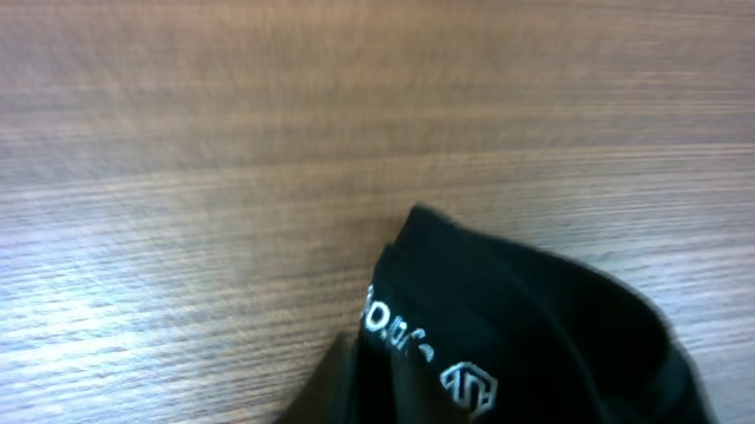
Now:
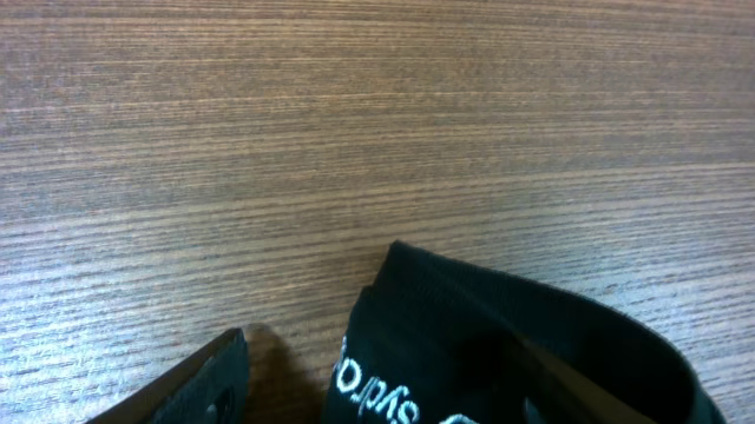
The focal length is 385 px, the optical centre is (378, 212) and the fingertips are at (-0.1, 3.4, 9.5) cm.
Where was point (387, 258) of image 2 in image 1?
[408, 219]
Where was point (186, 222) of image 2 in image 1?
[225, 185]
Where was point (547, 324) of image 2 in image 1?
[547, 282]
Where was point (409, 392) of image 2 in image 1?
[426, 335]
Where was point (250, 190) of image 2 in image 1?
[282, 158]
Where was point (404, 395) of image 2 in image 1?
[420, 337]
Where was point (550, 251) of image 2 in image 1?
[553, 219]
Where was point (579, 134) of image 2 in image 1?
[587, 113]
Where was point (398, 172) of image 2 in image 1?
[415, 144]
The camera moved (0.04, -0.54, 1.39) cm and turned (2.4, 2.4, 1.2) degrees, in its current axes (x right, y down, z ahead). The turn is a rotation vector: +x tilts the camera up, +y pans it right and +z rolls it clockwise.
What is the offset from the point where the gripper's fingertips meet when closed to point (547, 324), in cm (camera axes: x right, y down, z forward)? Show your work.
In image 1: (547, 282)
Lens distortion: small
With the camera's turn undone = (547, 282) rotated by (-2.4, -2.4, -1.2) degrees = (531, 294)
Parallax in y = 294 - 324 = -30 px
Pixels from centre = 294 - 212 = 82 px
Depth = (focal length × move down - pixels from centre × move ahead) / parallax = (385 × (-0.54) - 82 × 1.39) / (-30) = (-207.9 - 113.98) / (-30) = -321.88 / (-30) = 10.7 cm
Right of the camera = (x - centre x) × depth / focal length = (547 - 378) × 10.7 / 385 = 4.7 cm
Down from the camera = (y - centre y) × depth / focal length = (324 - 212) × 10.7 / 385 = 3.1 cm
Offset = (right, down, depth) - fingertips = (4.7, 3.1, 10.7) - (-0.1, 3.4, 9.5) = (4.8, -0.3, 1.2) cm
Between the fingers? maybe
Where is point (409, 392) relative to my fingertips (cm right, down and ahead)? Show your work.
In image 1: (426, 335)
Lens distortion: small
With the camera's turn undone = (426, 335) rotated by (-2.4, -2.4, -1.2) degrees = (413, 352)
Parallax in y = 352 - 392 = -40 px
Pixels from centre = 352 - 212 = 140 px
Depth = (focal length × move down - pixels from centre × move ahead) / parallax = (385 × (-0.54) - 140 × 1.39) / (-40) = (-207.9 - 194.6) / (-40) = -402.5 / (-40) = 10.1 cm
Right of the camera = (x - centre x) × depth / focal length = (409 - 378) × 10.1 / 385 = 0.8 cm
Down from the camera = (y - centre y) × depth / focal length = (392 - 212) × 10.1 / 385 = 4.7 cm
Offset = (right, down, depth) - fingertips = (0.8, 4.7, 10.1) - (-0.1, 3.4, 9.5) = (0.9, 1.3, 0.6) cm
Between the fingers? maybe
